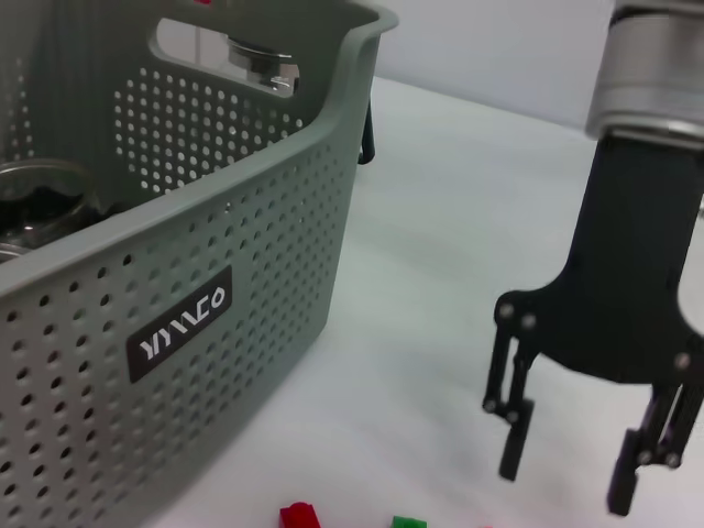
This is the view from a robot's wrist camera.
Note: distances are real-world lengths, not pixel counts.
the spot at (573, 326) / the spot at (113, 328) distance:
0.17 m.
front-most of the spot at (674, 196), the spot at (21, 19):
The spot at (674, 196).
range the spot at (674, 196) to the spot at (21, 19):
0.38 m.
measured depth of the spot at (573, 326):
0.27 m.
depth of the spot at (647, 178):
0.25 m.
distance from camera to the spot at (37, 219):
0.37 m.
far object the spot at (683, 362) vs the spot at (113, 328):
The spot at (683, 362).
